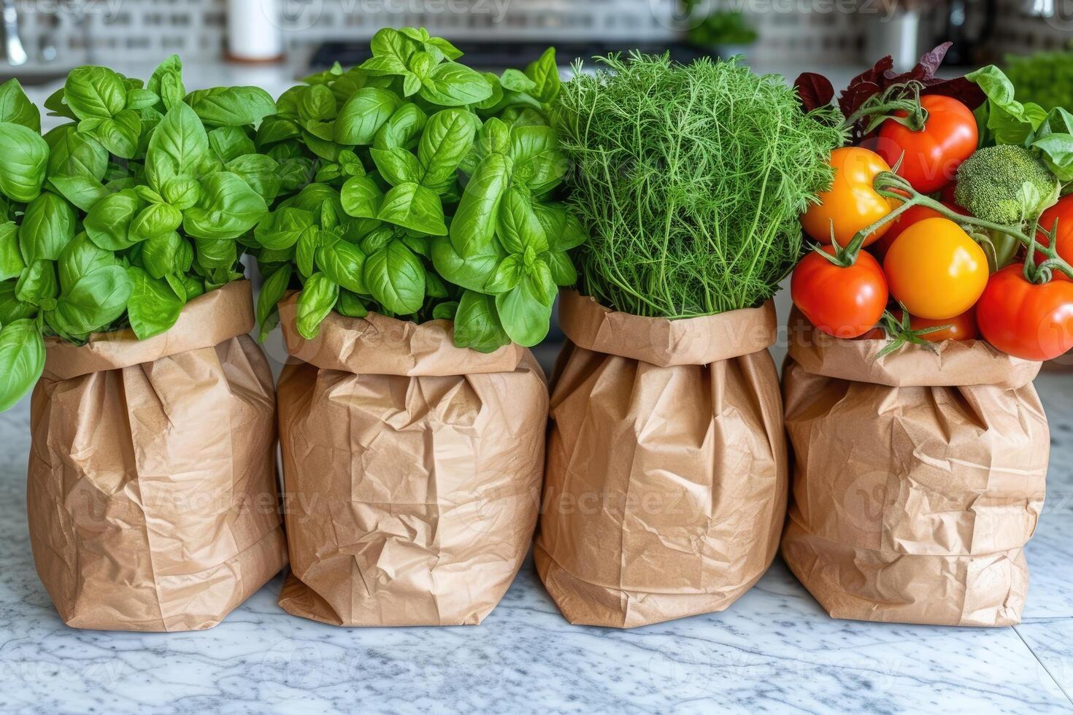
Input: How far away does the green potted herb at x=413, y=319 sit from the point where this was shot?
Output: It's about 1014 mm away.
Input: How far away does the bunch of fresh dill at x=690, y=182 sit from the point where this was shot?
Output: It's about 956 mm away.
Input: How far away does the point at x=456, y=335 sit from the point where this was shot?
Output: It's about 986 mm away.
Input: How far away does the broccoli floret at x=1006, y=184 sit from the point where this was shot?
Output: It's about 992 mm away.
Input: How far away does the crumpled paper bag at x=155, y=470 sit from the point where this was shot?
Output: It's about 1003 mm away.
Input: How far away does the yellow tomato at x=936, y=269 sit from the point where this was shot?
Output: It's about 974 mm away.
